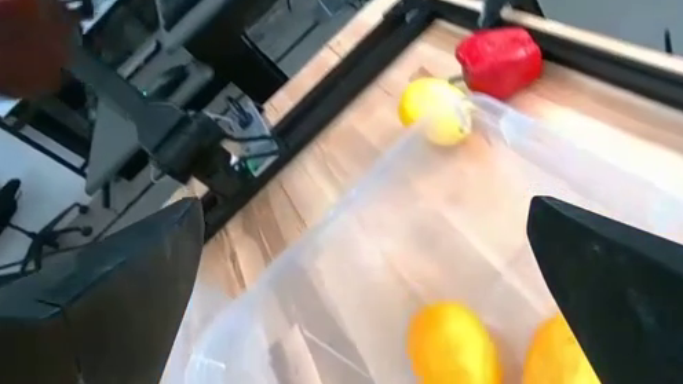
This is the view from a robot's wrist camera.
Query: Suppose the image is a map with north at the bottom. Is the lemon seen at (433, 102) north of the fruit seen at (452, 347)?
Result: no
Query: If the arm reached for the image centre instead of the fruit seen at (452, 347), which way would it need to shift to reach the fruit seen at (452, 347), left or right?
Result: right
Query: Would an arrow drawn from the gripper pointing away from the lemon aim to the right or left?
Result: left
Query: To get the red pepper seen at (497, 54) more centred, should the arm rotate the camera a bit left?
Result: no
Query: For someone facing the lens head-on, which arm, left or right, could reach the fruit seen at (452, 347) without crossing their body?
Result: left
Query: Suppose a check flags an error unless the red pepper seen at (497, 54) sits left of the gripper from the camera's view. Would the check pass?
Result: no
